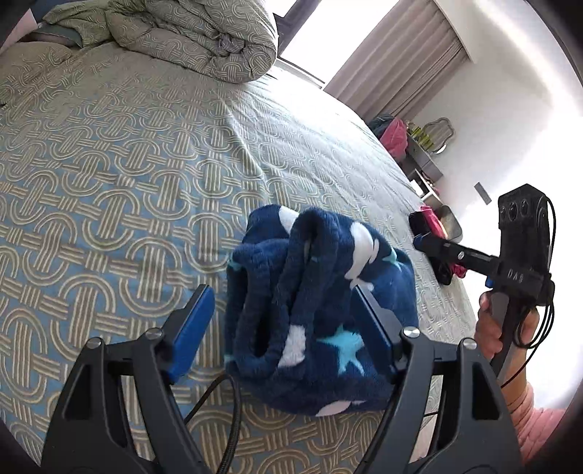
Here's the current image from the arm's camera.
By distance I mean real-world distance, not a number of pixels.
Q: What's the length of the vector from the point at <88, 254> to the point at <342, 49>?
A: 247.4cm.
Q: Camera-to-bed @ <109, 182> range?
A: 20.7cm.
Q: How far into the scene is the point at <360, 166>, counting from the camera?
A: 67.8cm.
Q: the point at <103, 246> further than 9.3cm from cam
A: Yep.
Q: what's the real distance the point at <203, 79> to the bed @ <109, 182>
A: 43.9cm.
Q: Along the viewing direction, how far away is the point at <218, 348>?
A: 19.0cm.
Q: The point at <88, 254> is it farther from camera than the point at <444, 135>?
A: Nope.
